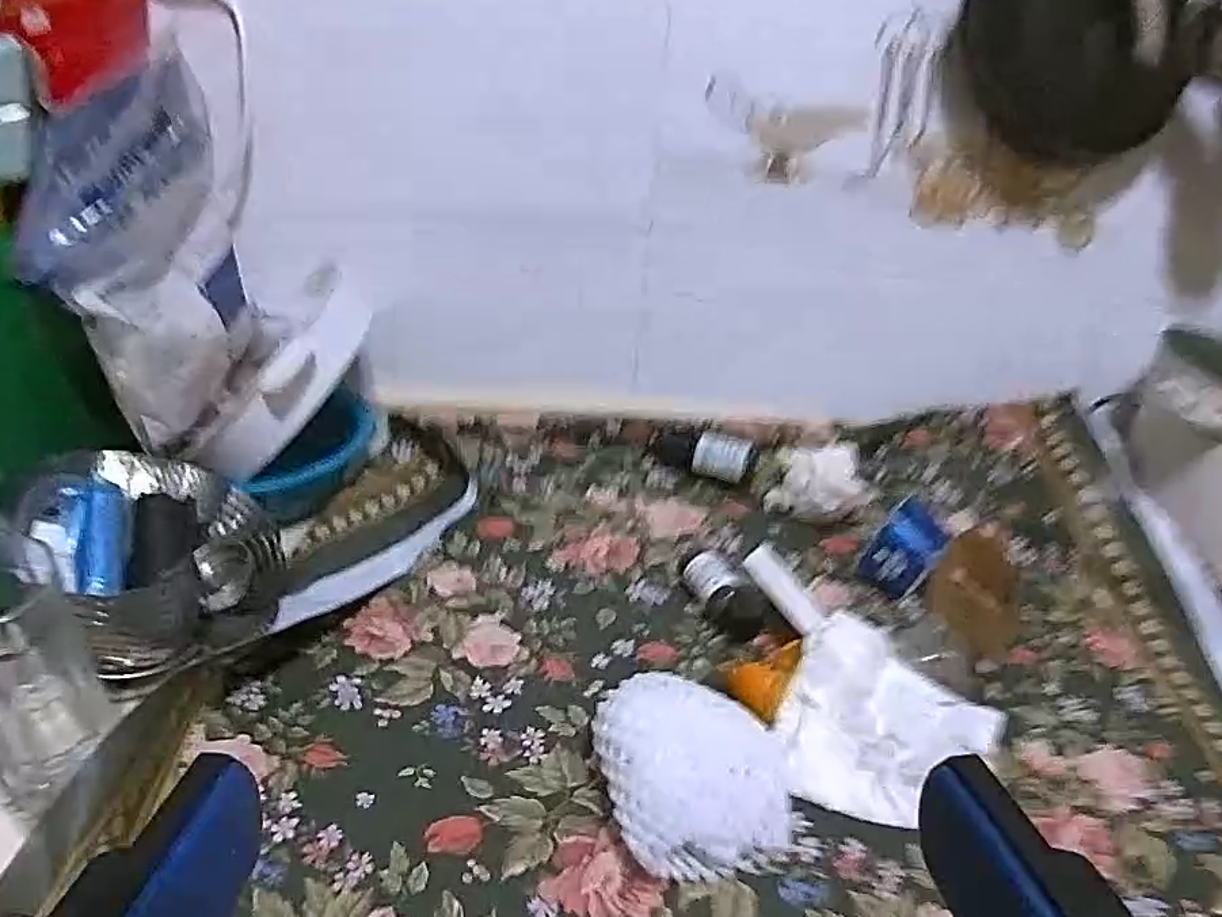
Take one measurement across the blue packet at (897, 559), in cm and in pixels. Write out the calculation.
Physical size ≈ 6.6 cm
Endpoints: (876, 590), (931, 512)
Apparent size = √((931 − 876)² + (590 − 512)²) = 95 px
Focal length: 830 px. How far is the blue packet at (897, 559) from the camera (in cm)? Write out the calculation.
Depth = focal length × physical size ÷ apparent size = 830 × 6.6 ÷ 95 = 57.7 cm
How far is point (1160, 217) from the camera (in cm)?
59.1
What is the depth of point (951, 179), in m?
0.590
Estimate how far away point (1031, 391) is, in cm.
69.2
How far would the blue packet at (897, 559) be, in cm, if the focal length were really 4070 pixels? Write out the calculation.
Depth = focal length × physical size ÷ apparent size = 4070 × 6.6 ÷ 95 = 282.8 cm
